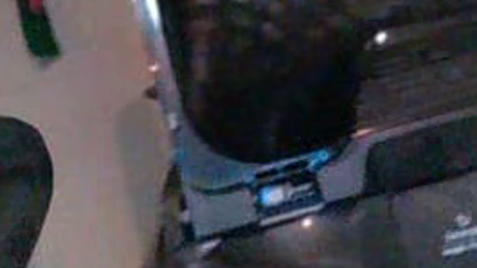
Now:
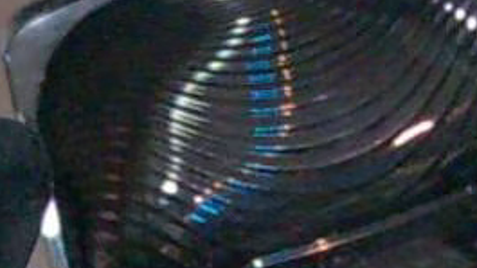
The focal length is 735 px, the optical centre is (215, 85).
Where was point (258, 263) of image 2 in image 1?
[380, 38]
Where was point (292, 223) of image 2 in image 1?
[414, 1]
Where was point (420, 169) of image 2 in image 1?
out of view
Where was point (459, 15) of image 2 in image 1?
out of view
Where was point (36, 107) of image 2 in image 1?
out of view
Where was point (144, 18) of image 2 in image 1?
out of view
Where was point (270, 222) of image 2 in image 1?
out of view
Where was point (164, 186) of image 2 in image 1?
out of view
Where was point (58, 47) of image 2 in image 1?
out of view
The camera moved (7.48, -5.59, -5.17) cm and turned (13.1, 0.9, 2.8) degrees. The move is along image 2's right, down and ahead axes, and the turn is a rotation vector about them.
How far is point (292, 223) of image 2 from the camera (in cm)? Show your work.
In image 1: (414, 1)
Lens distortion: small
With the camera's turn undone = (414, 1) rotated by (-13.1, -0.9, -2.8) degrees = (401, 160)
Disparity in x = 401 − 292 = 109 px
Pixels from centre = 401 − 215 = 186 px
Depth = (focal length × move right − pixels from centre × move ahead) ÷ disparity = (735 × 7.48 − 186 × (-5.17)) ÷ 109 = (5497.8 − (-961.62)) ÷ 109 = 6459.42 ÷ 109 = 59.3 cm
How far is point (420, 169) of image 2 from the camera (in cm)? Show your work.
In image 1: out of view, so can't triangulate
Depth ≈ 59.0 cm
